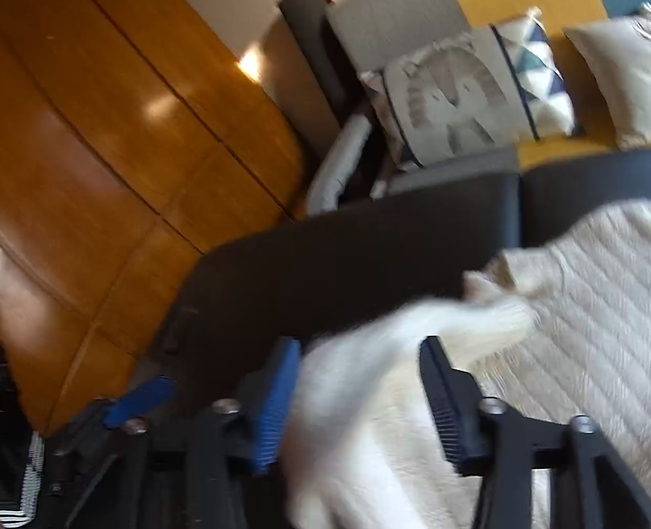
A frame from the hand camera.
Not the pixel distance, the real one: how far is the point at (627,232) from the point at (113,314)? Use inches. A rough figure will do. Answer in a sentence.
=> The direct distance between the point at (627,232) and the point at (113,314) works out to 41 inches.
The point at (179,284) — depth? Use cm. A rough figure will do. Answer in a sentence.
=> From the lens, the point at (179,284) is about 93 centimetres away.
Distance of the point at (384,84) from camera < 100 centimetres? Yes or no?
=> Yes
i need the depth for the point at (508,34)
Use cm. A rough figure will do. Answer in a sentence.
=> The point at (508,34) appears at a camera distance of 49 centimetres.
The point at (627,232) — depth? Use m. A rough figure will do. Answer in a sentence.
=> The point at (627,232) is at a depth of 0.18 metres.
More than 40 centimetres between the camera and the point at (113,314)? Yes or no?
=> Yes
